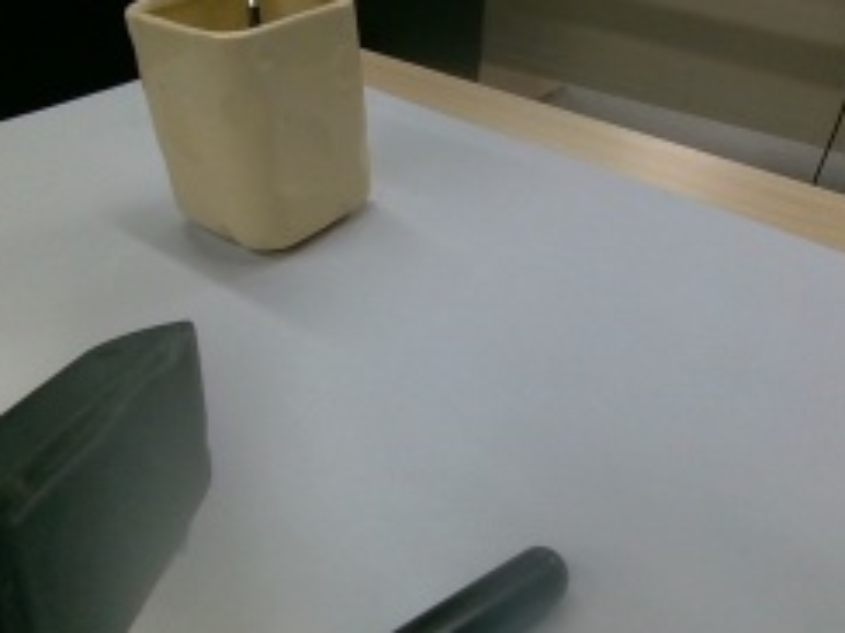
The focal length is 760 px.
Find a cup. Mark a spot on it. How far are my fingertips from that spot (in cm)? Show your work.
Where the fingertips would meet: at (546, 343), depth ≈ 11.2 cm
Cup: at (258, 91), depth ≈ 31.4 cm
Ahead = object depth - fingertip depth = 31.4 - 11.2 = 20.2 cm
Right of the fingertips ≈ -10.5 cm
Down from the fingertips ≈ -9.4 cm
Distance = sqrt(ahead^2 + right^2 + down^2) = sqrt(20.2^2 + (-10.5)^2 + (-9.4)^2) = 24.6 cm
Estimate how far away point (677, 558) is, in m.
0.228
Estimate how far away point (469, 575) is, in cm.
22.3
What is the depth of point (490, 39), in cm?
170.4
